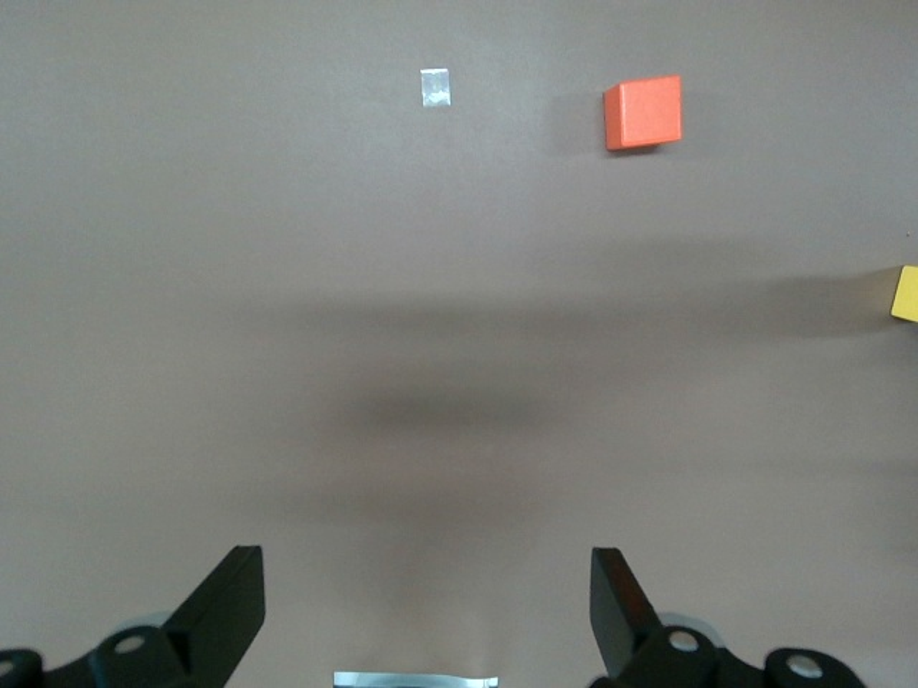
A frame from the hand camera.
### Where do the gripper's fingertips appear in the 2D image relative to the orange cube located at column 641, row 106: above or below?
below

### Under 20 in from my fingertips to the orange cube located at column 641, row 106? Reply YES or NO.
YES

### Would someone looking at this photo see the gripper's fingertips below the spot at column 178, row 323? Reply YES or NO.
YES

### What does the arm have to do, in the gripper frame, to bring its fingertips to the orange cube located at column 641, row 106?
right 6.0 in, then up 9.2 in, then forward 11.9 in

